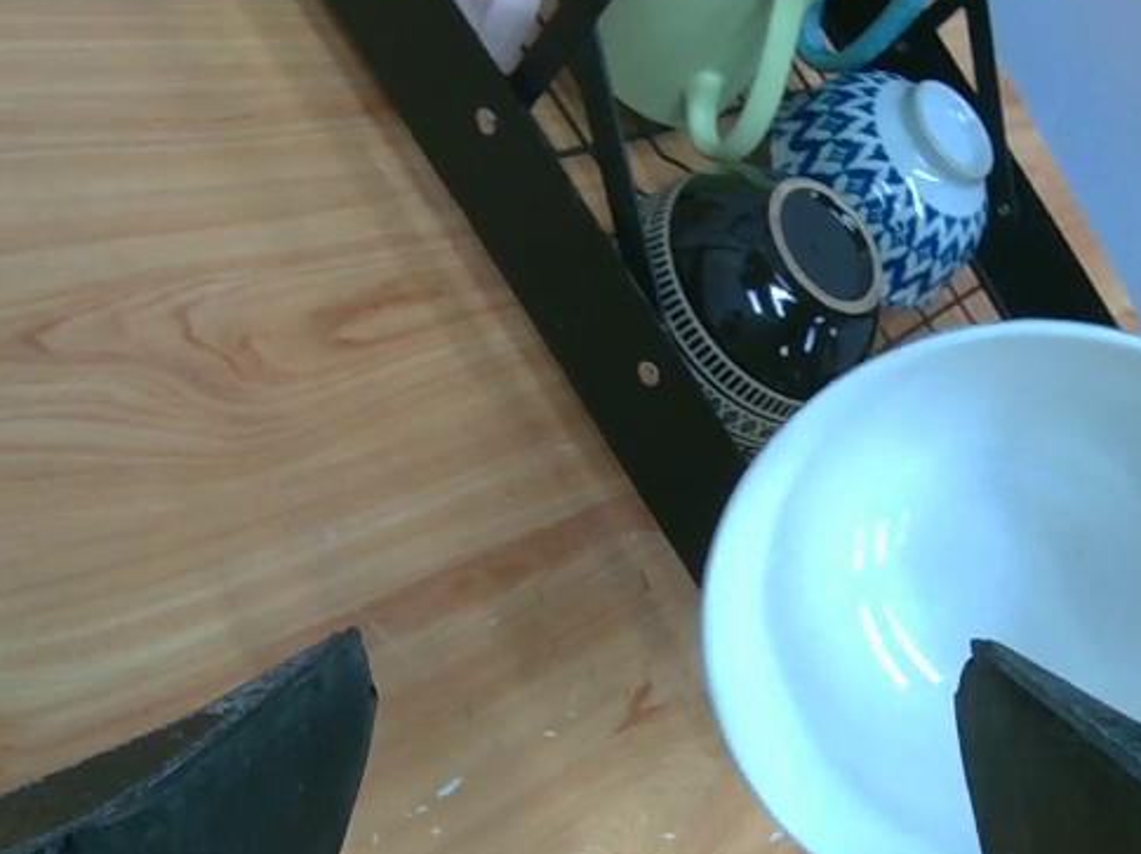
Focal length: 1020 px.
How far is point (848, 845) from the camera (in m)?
0.194
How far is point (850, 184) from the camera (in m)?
0.434
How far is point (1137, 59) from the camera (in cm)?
69.1
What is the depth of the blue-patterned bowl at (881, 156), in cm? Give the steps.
Actual span ~ 10.3 cm
Edges: (826, 82), (973, 257)
Span in pixels = sqrt((973 - 826)**2 + (257 - 82)**2) = 229 px
Depth = focal length * actual span / span in pixels = 1020 * 10.3 / 229 = 45.9 cm
